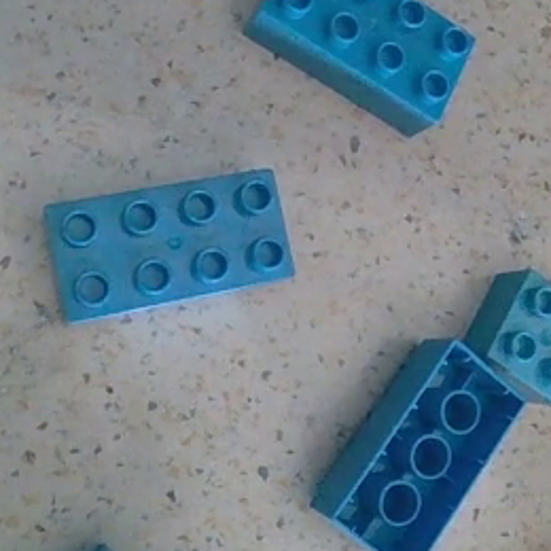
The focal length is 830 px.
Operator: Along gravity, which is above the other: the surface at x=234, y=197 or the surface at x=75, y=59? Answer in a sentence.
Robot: It's the surface at x=234, y=197.
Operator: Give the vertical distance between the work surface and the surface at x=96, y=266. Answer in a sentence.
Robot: It's 2.0 centimetres up.
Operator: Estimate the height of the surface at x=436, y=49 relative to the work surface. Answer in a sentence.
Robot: Its height is 2.0 centimetres.
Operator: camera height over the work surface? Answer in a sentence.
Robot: The camera is at 23.9 centimetres.
